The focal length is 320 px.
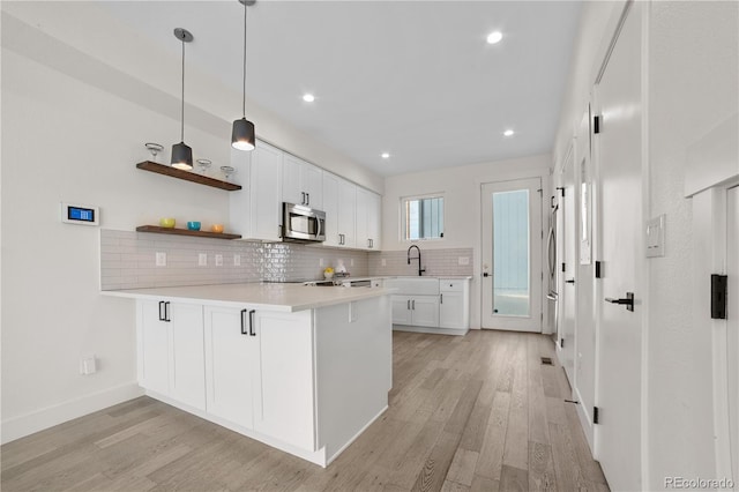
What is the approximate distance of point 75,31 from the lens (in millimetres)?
2084

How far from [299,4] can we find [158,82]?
132 centimetres

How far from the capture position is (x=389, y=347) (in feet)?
8.13

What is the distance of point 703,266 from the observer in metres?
0.73

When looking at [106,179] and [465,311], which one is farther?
[465,311]

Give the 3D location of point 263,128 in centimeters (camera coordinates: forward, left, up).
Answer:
(343, 113, 125)

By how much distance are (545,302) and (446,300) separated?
4.81ft

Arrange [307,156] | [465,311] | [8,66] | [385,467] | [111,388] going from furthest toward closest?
[465,311] > [307,156] > [111,388] > [8,66] > [385,467]

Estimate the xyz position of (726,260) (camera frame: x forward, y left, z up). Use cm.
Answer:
(66, -73, -3)

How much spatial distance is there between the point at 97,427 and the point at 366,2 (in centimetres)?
332

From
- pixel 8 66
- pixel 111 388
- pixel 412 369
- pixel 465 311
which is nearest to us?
pixel 8 66

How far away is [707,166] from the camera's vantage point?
0.69 meters

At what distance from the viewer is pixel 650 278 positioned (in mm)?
1087

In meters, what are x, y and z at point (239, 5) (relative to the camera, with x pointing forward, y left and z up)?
(2.09, 0.85, 1.57)

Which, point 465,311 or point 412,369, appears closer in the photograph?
point 412,369

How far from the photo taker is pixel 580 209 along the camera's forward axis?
2.31 metres

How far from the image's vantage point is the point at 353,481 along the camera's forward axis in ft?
5.19

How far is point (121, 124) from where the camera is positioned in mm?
2580

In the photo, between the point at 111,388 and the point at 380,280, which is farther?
the point at 380,280

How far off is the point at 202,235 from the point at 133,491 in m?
1.97

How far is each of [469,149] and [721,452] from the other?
179 inches

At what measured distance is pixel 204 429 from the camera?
2107 mm

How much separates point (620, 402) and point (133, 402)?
10.6 ft
